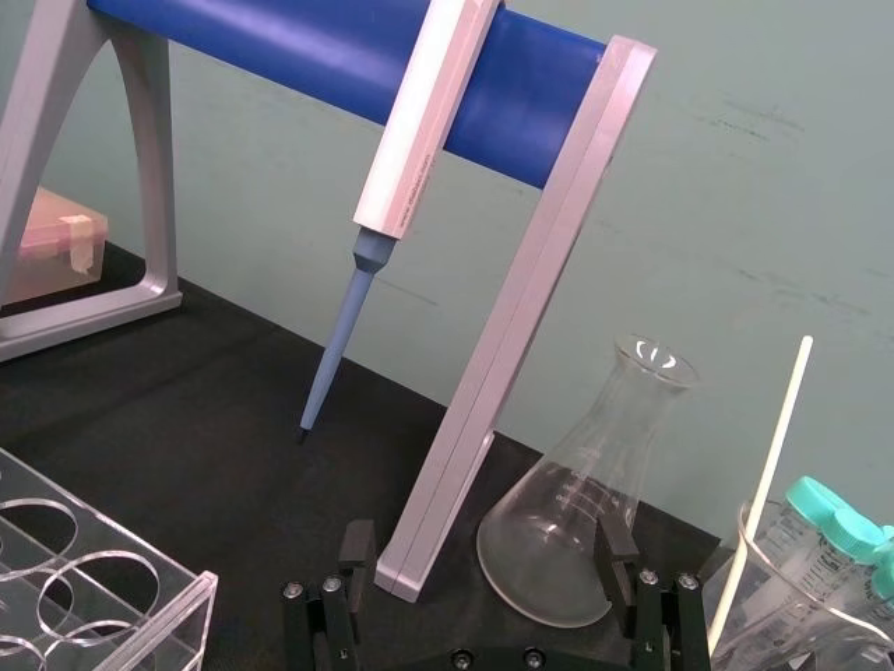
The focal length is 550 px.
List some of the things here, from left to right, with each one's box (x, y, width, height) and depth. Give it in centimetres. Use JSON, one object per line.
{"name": "blue pipette stand", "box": [0, 0, 603, 361], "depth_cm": 24.2}
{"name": "white pipette", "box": [299, 0, 202, 442], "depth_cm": 21.8}
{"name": "glass beaker", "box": [478, 336, 219, 292], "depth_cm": 27.8}
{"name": "glass beaker", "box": [711, 502, 182, 169], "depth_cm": 24.9}

